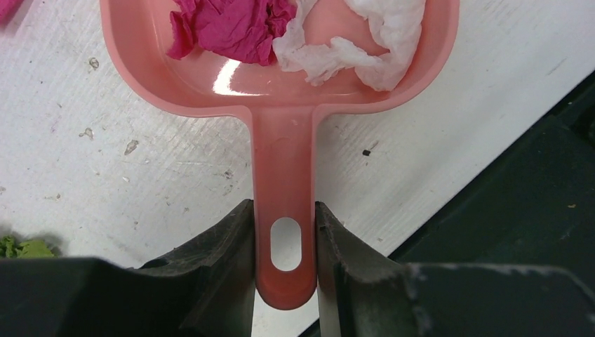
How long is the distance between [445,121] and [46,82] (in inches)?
8.18

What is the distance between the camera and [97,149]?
165mm

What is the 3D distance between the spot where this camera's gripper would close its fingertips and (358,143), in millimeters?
52

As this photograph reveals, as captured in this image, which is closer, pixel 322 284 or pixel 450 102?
pixel 322 284

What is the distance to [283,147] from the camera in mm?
121

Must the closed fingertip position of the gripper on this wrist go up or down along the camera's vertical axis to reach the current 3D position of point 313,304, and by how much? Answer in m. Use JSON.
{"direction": "down", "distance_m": 0.069}

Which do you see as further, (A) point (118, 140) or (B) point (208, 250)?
(A) point (118, 140)

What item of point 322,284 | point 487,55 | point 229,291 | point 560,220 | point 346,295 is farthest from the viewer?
point 560,220

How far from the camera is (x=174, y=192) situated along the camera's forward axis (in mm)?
173

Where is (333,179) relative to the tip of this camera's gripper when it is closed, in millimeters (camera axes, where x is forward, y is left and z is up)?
(21, -26, 13)

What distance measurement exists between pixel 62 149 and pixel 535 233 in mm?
277

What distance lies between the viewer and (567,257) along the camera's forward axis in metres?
0.184

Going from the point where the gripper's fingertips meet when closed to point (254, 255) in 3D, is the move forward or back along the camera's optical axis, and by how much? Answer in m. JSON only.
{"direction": "back", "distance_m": 0.020}

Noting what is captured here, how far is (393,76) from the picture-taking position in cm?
12.9

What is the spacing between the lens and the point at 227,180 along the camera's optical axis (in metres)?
0.171

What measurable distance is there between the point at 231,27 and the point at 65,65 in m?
0.092

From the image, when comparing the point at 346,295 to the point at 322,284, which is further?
the point at 322,284

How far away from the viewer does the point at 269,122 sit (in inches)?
4.67

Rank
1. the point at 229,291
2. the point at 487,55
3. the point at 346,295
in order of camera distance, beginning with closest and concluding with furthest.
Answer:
1. the point at 346,295
2. the point at 229,291
3. the point at 487,55

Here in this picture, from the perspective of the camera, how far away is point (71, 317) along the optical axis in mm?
32

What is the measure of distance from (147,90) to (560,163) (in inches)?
8.33

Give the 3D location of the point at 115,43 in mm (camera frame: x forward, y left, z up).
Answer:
(115, 69, 49)

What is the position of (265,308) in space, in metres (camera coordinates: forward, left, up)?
(0.199, 0.020, -0.090)

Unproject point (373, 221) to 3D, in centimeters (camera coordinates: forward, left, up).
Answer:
(17.8, -4.6, -2.9)

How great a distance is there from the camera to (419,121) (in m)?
0.159

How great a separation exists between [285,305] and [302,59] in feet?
0.344

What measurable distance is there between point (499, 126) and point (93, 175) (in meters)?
0.225
